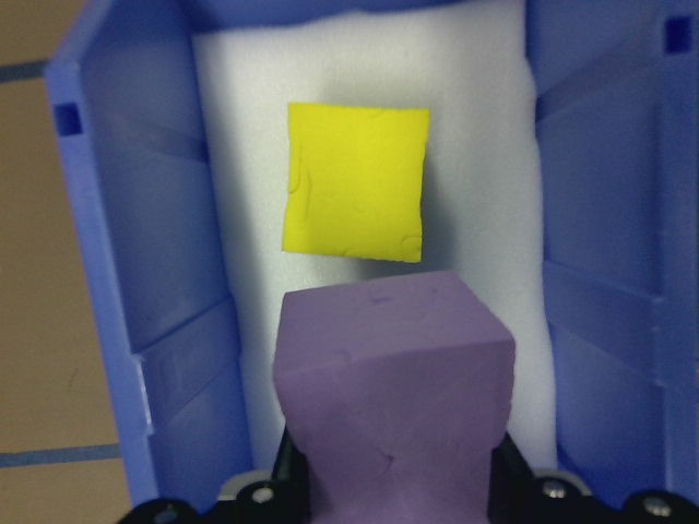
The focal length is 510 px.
<question>how far away is the spot at <79, 297> from the camera in this shot
Use a full sentence.</question>
<answer>From the look of it, the spot at <79, 297> is 12.4 inches from the camera.</answer>
<question>What's the range from the camera to the spot at <244, 445>? Use a full sentence.</question>
<answer>The spot at <244, 445> has a depth from the camera of 10.9 inches.</answer>
<question>does the spot at <616, 58> exceed 9.4 inches in distance from the camera</question>
<answer>No.</answer>
<question>Give the depth of the spot at <90, 487> relative to the camera. Use a full sentence.</question>
<answer>The image puts the spot at <90, 487> at a depth of 13.1 inches.</answer>
